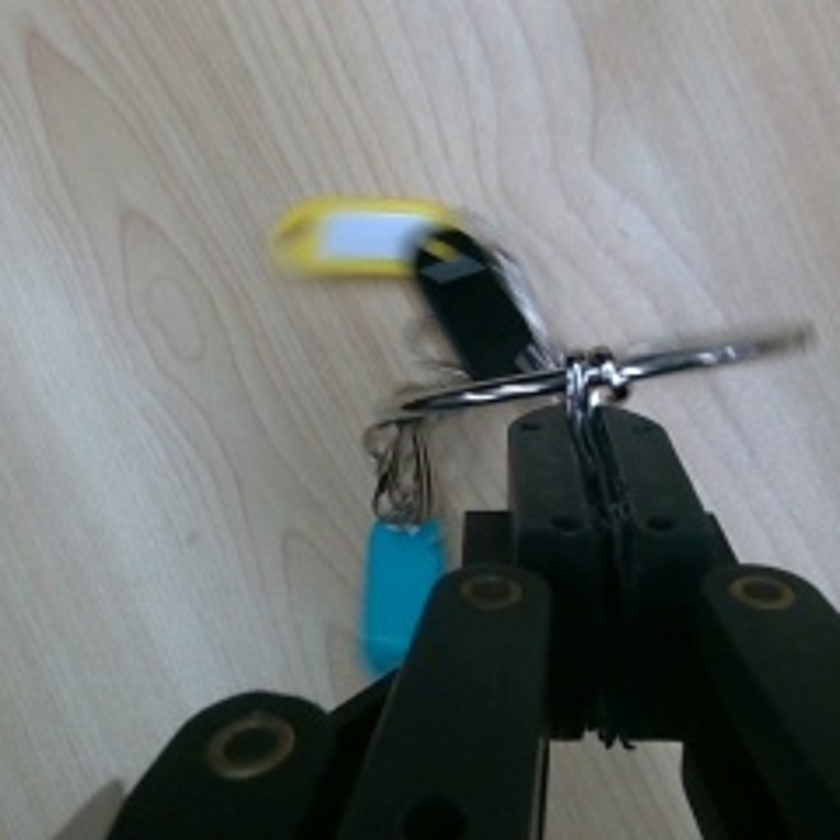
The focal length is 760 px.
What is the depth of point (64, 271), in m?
0.203
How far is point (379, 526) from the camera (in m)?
0.200
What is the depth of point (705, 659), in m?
0.069
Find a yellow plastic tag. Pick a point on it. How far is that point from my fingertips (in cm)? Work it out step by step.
Where the fingertips would meet: pixel (573, 463), depth ≈ 11.2 cm
Yellow plastic tag: pixel (341, 236), depth ≈ 20.0 cm
Forward = object depth − fingertip depth = 20.0 − 11.2 = 8.8 cm
Right of the fingertips ≈ -5.4 cm
Down from the fingertips ≈ -5.5 cm
Straight-line distance = √(forward² + right² + down²) = √(8.8² + (-5.4)² + (-5.5)²) = 11.7 cm
